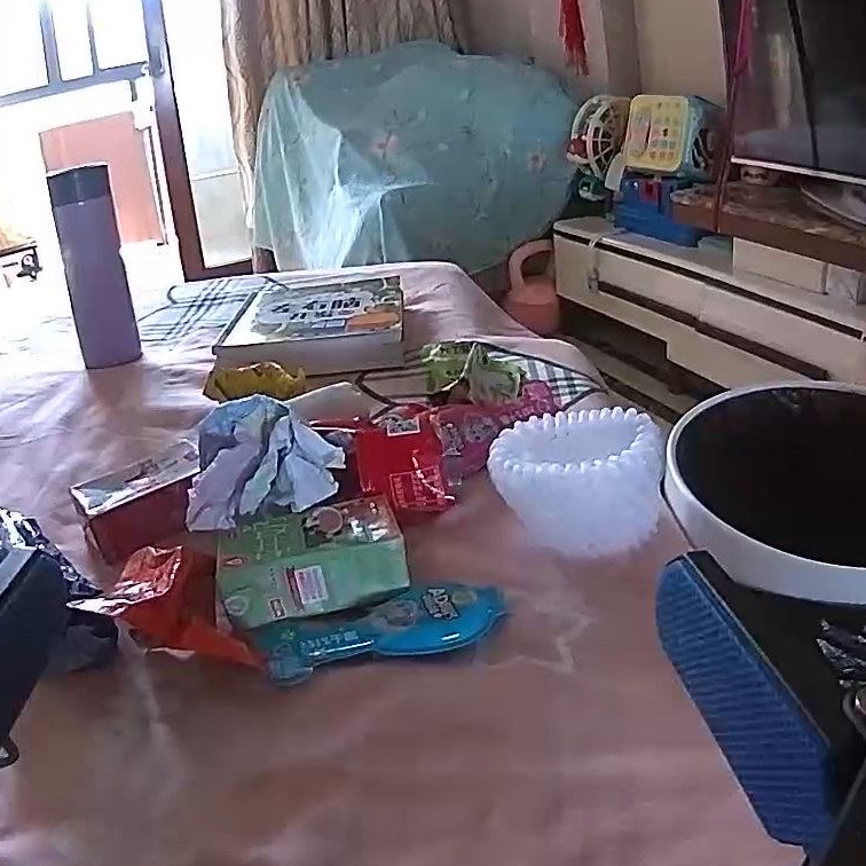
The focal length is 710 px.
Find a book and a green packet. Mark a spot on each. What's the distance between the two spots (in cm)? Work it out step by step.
Book: at (339, 325), depth: about 60.2 cm
Green packet: at (332, 558), depth: about 30.1 cm
Gap in the image plane: about 11.2 cm
Depth gap = 60.2 - 30.1 = 30.1 cm
Straight-line distance = sqrt(gap in the image plane^2 + depth gap^2) = sqrt(11.2^2 + 30.1^2) = 32.1 cm
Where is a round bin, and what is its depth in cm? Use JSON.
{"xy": [823, 491], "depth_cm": 39.5}
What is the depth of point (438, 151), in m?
1.88
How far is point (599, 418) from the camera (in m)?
0.32
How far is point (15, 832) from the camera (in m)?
0.19
